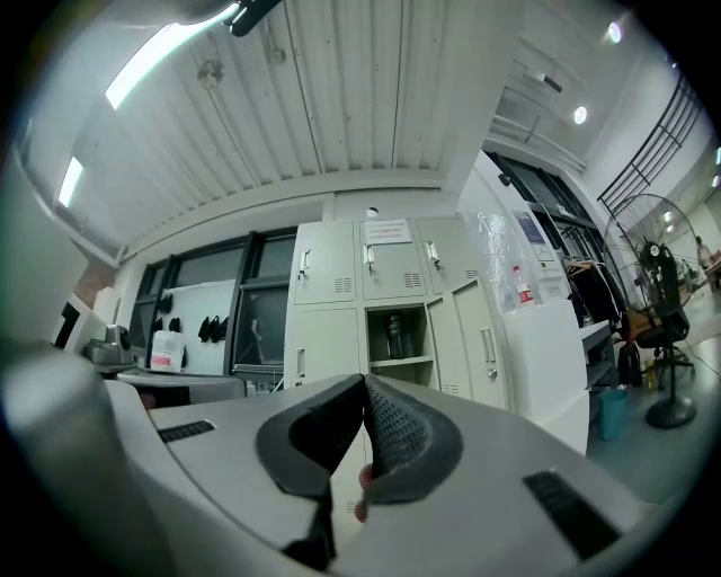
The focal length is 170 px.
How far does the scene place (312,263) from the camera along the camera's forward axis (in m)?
0.77

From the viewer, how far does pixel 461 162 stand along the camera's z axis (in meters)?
1.29

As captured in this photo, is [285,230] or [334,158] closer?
[334,158]

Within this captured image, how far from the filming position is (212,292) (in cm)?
150.1

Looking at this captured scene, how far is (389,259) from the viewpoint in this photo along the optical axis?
0.77 m

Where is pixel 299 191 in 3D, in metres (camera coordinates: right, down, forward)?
(-0.651, -0.989, 1.514)

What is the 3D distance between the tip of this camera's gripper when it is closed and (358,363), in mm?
542

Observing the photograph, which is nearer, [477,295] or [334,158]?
[477,295]

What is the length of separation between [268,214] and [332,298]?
1.48 m

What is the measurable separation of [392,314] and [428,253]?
34.3 centimetres

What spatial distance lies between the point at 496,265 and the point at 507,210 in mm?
1516

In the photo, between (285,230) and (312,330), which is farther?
(285,230)

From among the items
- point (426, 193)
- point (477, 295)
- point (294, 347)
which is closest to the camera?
point (477, 295)

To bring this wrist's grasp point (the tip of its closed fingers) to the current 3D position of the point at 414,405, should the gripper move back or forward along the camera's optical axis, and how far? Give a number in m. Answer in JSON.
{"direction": "back", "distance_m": 0.037}

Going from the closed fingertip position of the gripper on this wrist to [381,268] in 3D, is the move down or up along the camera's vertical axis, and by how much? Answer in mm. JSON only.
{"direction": "up", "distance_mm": 144}

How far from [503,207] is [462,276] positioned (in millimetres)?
1780

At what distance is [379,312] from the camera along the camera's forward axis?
765 millimetres

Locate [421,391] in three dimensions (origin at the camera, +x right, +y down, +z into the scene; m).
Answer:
(0.032, 0.057, 0.084)

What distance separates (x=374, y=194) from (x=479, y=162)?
2038mm

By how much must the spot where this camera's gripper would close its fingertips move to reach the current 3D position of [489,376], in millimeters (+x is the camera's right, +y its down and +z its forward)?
(367, 199, 284)

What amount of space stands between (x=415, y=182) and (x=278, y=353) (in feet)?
6.73

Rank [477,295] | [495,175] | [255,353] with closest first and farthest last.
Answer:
1. [477,295]
2. [255,353]
3. [495,175]

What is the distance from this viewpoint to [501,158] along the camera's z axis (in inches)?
104.72

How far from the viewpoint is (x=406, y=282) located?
2.361 feet

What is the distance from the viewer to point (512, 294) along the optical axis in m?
0.74

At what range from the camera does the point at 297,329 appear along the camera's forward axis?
0.65m

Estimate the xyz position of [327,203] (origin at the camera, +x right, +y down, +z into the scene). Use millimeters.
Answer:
(-353, -830, 1525)
